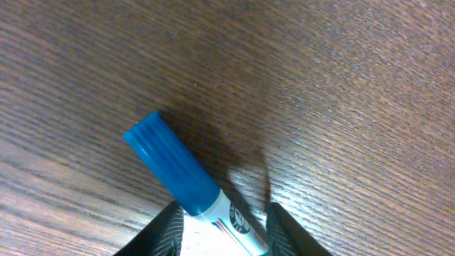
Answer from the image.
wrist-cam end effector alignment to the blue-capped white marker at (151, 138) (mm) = 24 left; 37 up
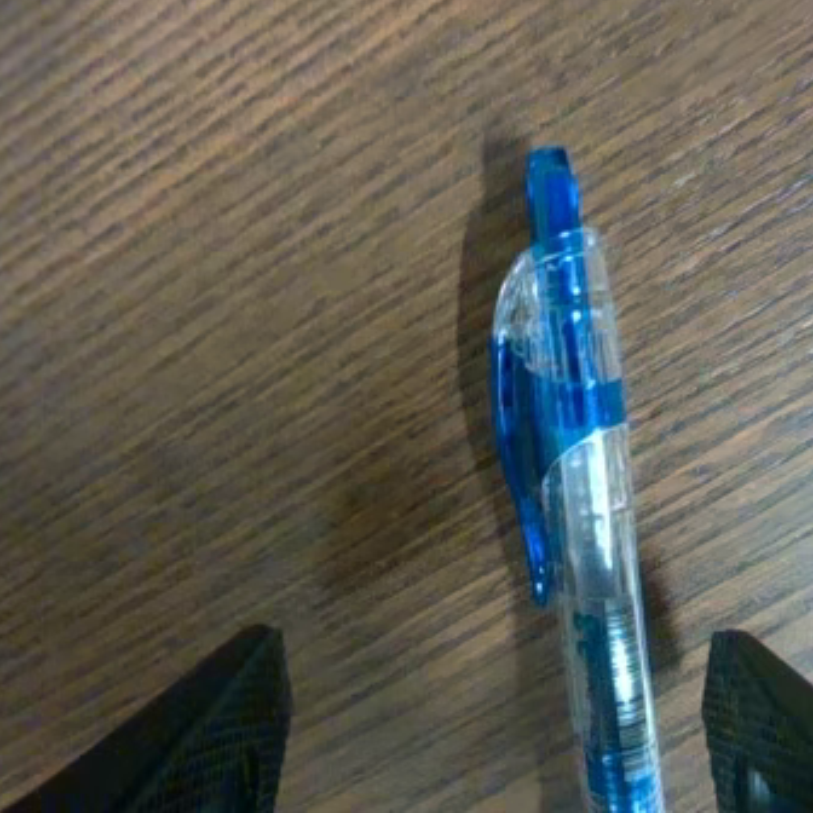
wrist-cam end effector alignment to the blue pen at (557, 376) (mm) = 7 right; 33 up
